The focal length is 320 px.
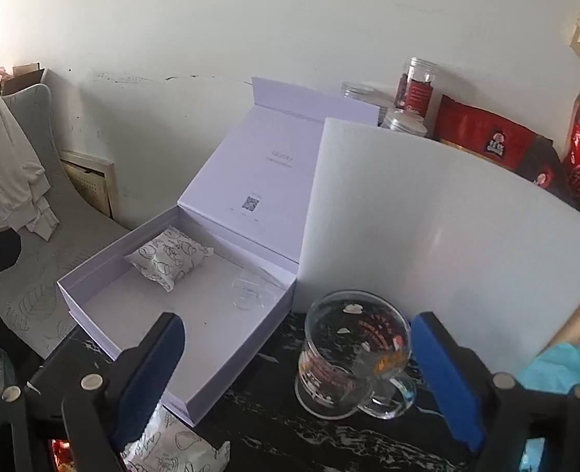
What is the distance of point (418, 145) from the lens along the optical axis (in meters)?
0.282

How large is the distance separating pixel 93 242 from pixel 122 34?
1.941 feet

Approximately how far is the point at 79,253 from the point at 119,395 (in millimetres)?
908

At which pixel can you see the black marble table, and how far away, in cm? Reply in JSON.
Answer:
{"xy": [325, 453], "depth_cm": 26.5}

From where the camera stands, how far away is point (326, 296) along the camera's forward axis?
281 millimetres

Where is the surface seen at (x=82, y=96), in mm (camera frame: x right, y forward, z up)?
(-642, 756, 420)

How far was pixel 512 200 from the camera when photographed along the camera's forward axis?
262mm

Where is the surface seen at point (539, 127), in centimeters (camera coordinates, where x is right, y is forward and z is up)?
(46.0, 42.9, 19.7)

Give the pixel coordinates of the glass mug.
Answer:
(351, 359)

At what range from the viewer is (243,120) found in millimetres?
515

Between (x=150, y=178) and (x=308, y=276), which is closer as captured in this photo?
(x=308, y=276)

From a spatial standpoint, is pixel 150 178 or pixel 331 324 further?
pixel 150 178

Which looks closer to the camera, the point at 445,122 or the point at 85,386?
the point at 85,386

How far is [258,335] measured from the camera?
331mm

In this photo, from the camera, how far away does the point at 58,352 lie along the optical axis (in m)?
0.294

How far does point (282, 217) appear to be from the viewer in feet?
1.395

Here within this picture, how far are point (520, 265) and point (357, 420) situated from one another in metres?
0.243

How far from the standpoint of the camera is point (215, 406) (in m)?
0.292

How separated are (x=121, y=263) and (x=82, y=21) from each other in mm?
774
